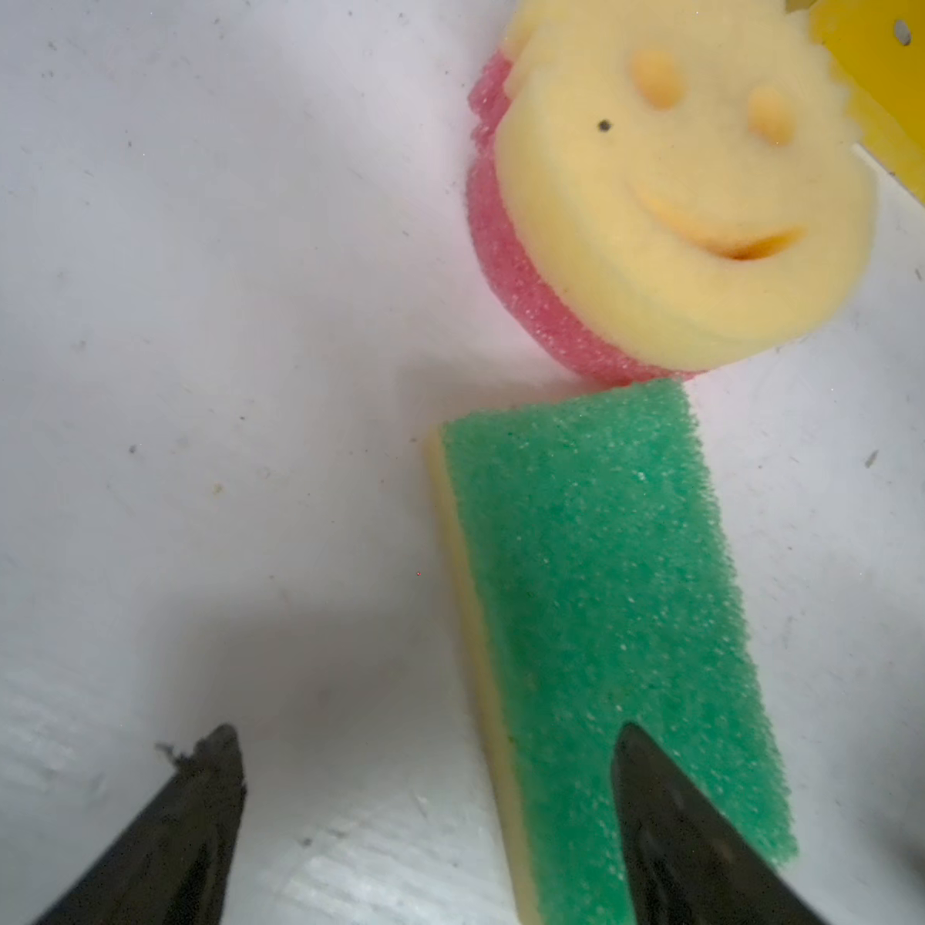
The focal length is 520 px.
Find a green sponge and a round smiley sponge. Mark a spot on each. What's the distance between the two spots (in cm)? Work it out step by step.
Green sponge: at (599, 595), depth ≈ 12.0 cm
Round smiley sponge: at (671, 187), depth ≈ 11.8 cm
Gap across the image ≈ 8.9 cm
Depth gap = 12.0 − 11.8 = 0.2 cm
Straight-line distance = √(gap across the image² + depth gap²) = √(8.9² + 0.2²) = 8.9 cm
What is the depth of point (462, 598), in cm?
13.0
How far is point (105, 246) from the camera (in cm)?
11.5
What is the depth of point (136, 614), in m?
0.109
